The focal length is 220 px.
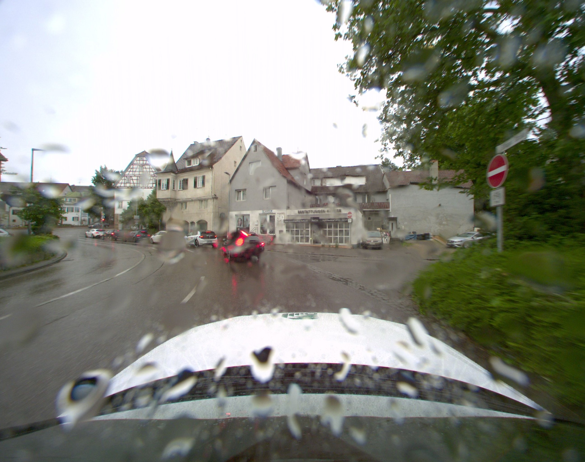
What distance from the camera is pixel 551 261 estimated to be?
2631mm

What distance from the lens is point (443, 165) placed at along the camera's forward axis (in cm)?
630

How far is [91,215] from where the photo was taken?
65150 millimetres

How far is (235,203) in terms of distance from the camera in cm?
2568

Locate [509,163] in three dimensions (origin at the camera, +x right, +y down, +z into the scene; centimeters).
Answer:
(509, -156, 523)

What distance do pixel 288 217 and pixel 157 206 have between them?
29.4 metres

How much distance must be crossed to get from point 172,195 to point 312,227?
67.4 feet

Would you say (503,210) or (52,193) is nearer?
(503,210)

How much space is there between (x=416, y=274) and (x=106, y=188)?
284 feet

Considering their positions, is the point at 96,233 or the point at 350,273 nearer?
the point at 350,273

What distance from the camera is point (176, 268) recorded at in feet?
30.9

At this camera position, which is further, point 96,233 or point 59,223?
point 96,233

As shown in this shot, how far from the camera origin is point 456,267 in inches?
151

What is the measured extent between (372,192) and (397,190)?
3203mm

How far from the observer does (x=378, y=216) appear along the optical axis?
2966 cm

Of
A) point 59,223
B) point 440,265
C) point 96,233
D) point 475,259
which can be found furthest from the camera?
point 96,233

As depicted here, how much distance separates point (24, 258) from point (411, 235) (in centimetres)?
2960

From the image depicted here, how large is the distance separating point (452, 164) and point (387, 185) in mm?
24882

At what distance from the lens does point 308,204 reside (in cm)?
3033

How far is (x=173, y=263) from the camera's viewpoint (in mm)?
10754

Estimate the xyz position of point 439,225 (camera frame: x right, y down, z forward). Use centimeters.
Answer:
(1737, -45, 2655)

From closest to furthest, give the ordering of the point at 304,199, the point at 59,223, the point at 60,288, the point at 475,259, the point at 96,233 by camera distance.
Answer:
the point at 475,259, the point at 60,288, the point at 59,223, the point at 304,199, the point at 96,233

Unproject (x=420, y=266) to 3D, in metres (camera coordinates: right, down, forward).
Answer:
(3.05, 0.89, 5.38)
